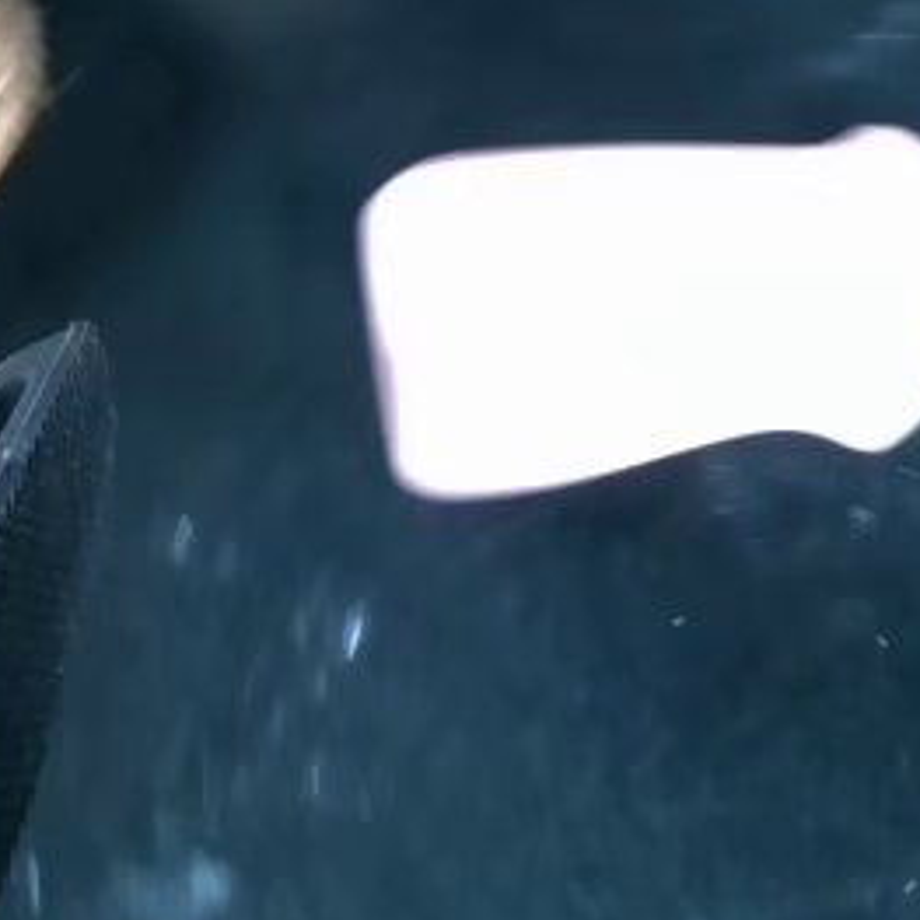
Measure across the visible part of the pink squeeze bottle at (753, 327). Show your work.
Real size ≈ 4.6 cm
Edge pixels: (735, 144), (764, 433)
Size in pixels = √((764 - 735)² + (433 - 144)²) = 290 px
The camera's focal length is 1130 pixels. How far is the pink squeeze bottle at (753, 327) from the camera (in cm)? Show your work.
Depth = focal length · real size / size in pixels = 1130 · 4.6 / 290 = 17.9 cm
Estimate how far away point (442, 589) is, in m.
0.208
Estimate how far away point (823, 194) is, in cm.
17.5
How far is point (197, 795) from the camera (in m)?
0.211
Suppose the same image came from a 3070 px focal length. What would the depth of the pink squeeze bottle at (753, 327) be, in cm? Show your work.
Depth = focal length · real size / size in pixels = 3070 · 4.6 / 290 = 48.7 cm
